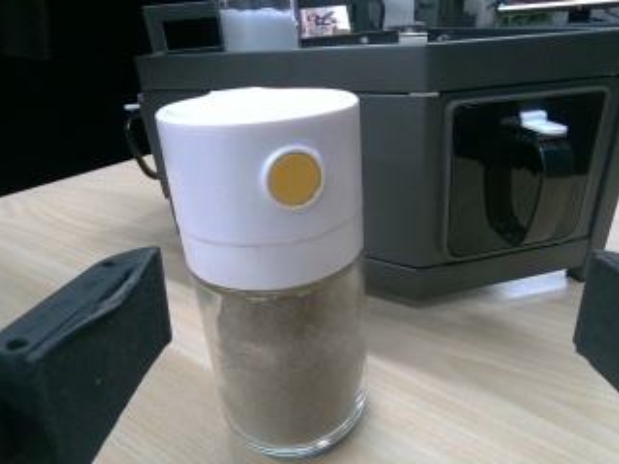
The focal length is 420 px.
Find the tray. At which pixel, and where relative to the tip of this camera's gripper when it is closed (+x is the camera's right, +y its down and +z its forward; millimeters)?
[405, 174], offset (32, -34, 90)

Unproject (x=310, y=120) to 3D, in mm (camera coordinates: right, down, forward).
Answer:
(0, -27, 102)

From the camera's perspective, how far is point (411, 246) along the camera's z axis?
21.7cm

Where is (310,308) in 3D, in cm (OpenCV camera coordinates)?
(0.0, 2.3, 12.4)

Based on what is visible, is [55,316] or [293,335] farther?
[293,335]

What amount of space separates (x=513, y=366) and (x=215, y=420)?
13.5 centimetres

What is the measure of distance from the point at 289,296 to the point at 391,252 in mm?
118

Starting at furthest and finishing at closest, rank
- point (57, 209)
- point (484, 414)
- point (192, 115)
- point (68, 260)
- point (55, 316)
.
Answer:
point (57, 209)
point (68, 260)
point (484, 414)
point (192, 115)
point (55, 316)

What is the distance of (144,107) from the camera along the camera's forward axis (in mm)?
290

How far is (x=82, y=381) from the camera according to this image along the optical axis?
0.214 feet

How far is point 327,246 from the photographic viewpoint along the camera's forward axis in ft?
0.386

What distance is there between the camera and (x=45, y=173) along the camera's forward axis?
2.645ft

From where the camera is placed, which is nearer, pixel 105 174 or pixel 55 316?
pixel 55 316

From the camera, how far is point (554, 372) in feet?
0.605

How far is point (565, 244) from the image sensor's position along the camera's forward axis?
0.750 feet

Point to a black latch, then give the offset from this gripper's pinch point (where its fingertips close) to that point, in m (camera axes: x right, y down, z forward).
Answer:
(552,190), offset (0.093, -0.025, 0.069)

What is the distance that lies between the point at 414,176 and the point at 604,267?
12.7 cm

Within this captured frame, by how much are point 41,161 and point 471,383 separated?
0.857 m

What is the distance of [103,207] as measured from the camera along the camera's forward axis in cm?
42.7
